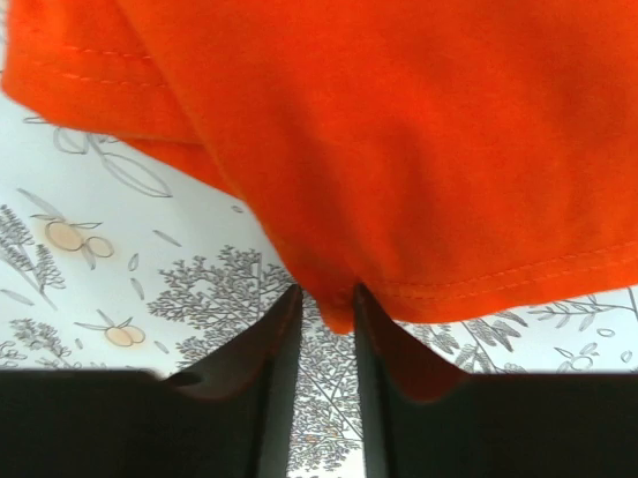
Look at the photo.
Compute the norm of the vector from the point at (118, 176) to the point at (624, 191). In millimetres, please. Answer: around 139mm
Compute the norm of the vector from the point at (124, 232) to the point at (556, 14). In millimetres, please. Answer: around 130mm
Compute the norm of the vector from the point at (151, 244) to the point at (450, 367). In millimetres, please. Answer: around 101mm
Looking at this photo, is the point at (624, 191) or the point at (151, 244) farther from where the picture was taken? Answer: the point at (151, 244)
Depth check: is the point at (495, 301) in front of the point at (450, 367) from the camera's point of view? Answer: nope
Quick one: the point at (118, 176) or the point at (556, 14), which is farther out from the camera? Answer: the point at (118, 176)
